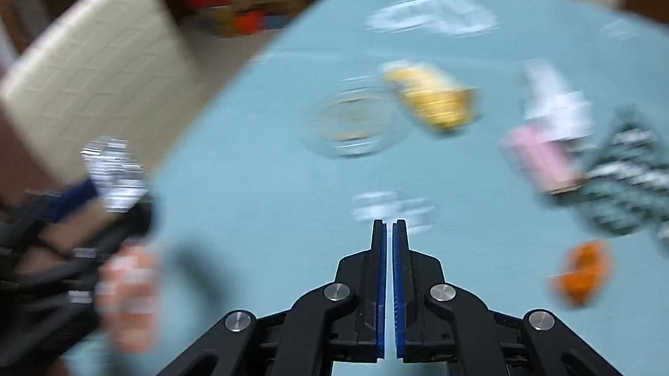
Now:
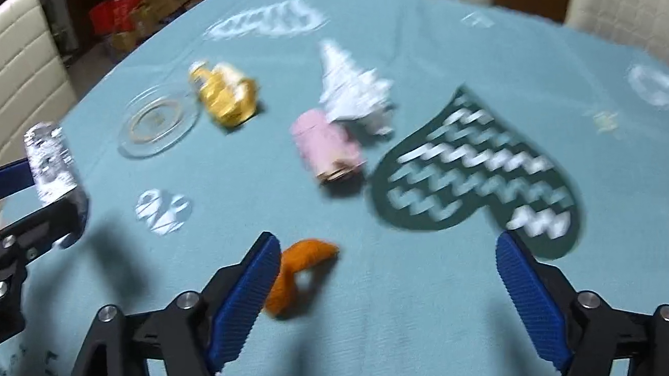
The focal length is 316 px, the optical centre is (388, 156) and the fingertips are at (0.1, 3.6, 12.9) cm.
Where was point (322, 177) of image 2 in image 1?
[559, 190]
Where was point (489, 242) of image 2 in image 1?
[658, 247]
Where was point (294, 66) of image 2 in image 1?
[482, 70]
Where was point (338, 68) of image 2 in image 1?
[552, 88]
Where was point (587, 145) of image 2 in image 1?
out of view
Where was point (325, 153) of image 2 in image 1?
[558, 170]
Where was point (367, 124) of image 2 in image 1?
[575, 143]
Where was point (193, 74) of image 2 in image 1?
[391, 72]
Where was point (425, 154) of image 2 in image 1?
[610, 170]
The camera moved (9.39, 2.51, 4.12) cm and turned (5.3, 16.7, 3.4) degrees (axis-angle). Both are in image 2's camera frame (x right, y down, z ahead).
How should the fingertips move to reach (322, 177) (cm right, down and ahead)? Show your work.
Match in image 1: (559, 190)
Lens distortion: too large to triangulate
Estimated depth ≈ 17.3 cm
Right of the camera = (x − centre x) × depth ÷ focal length = (322 − 388) × 17.3 ÷ 316 = -3.6 cm
Down from the camera = (y − centre y) × depth ÷ focal length = (177 − 156) × 17.3 ÷ 316 = 1.1 cm
Offset = (right, down, depth) − fingertips = (-3.6, 1.1, 17.3) − (0.1, 3.6, 12.9) = (-3.7, -2.5, 4.4) cm
If I closed now, would that point be between the fingertips? no
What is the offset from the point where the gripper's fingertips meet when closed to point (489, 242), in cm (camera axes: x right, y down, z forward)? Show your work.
Match in image 1: (658, 247)
Lens distortion: too large to triangulate
Estimated depth ≈ 17.0 cm
Right of the camera ≈ 5.8 cm
Down from the camera ≈ 4.9 cm
Offset = (right, down, depth) − fingertips = (5.8, 4.9, 17.0) − (0.1, 3.6, 12.9) = (5.7, 1.3, 4.1) cm
If I closed now, would that point be between the fingertips? no
